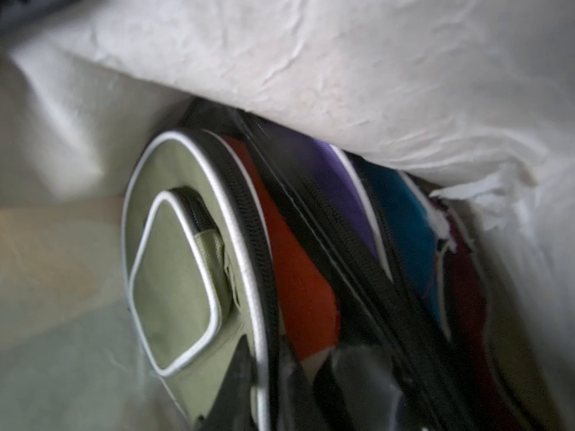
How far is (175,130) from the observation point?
0.327ft

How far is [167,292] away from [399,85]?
13.9 cm

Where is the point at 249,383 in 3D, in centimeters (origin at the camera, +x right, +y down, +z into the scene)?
(-1.1, 4.5, 7.0)

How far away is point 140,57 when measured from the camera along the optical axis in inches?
2.59

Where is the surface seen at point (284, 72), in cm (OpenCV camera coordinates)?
(-0.1, -3.9, 7.0)

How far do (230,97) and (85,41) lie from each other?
0.042m

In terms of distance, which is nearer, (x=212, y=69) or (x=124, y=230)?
(x=212, y=69)

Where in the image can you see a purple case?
[338, 179]

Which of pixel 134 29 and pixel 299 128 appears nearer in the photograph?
pixel 134 29

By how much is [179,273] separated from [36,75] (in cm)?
8.8

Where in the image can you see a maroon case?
(466, 295)

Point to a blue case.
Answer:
(405,231)

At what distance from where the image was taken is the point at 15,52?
63 millimetres

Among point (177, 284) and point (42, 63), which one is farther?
point (177, 284)

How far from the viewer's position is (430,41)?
0.197ft

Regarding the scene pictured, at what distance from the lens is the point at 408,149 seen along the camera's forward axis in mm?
92

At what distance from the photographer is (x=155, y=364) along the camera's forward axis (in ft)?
0.537

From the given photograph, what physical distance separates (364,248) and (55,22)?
0.384 feet

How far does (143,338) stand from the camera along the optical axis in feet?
0.559

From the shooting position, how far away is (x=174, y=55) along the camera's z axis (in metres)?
0.065
